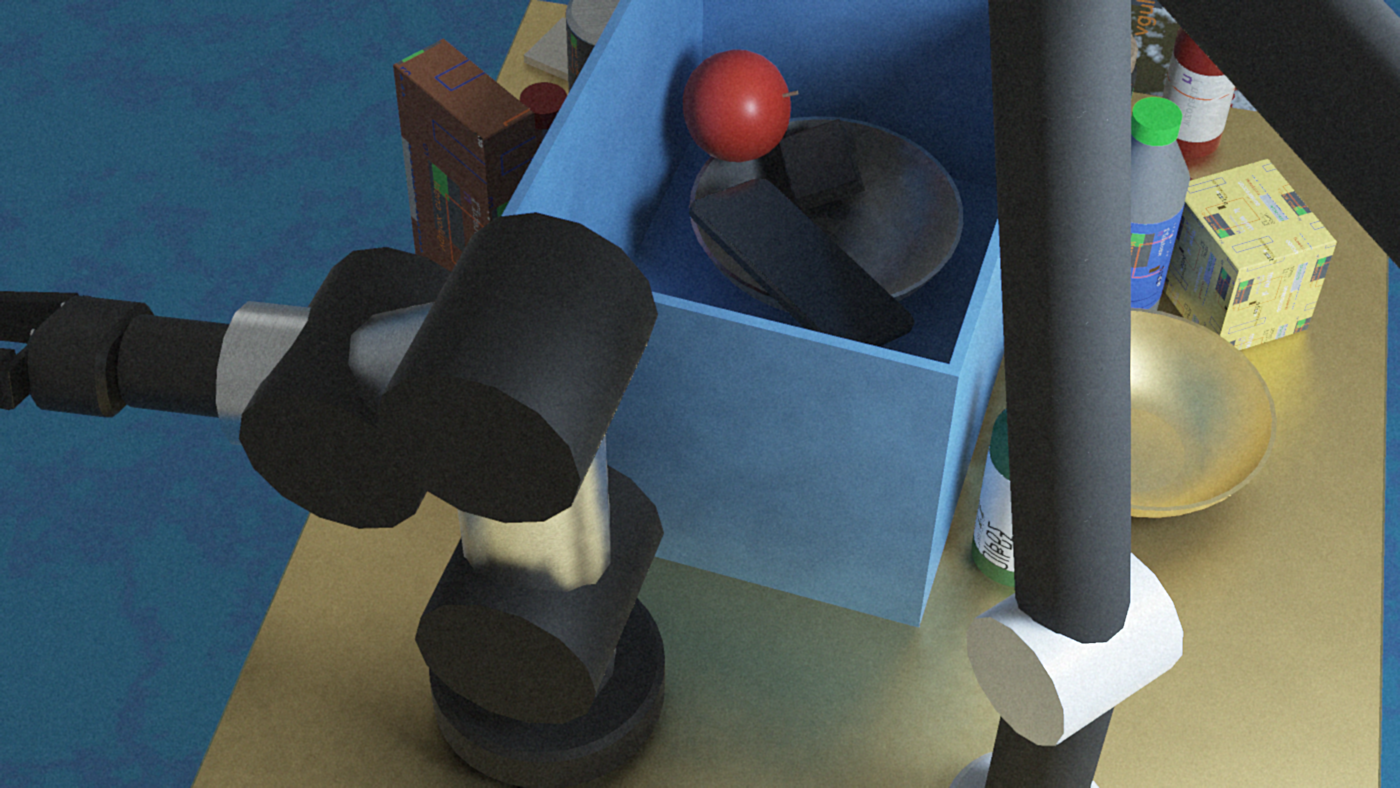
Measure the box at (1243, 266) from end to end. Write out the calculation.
True size ≈ 11.5 cm
Endpoints: (1221, 336), (1276, 170)
Size in pixels = sqrt((1276 - 1221)^2 + (336 - 170)^2) = 175 px
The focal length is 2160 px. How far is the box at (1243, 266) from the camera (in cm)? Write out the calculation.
Distance = focal length * true size / size in pixels = 2160 * 11.5 / 175 = 141.9 cm
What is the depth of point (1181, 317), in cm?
135.8
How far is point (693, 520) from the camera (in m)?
1.247
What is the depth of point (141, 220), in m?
2.648
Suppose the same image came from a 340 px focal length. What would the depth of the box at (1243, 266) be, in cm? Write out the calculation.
Distance = focal length * true size / size in pixels = 340 * 11.5 / 175 = 22.3 cm
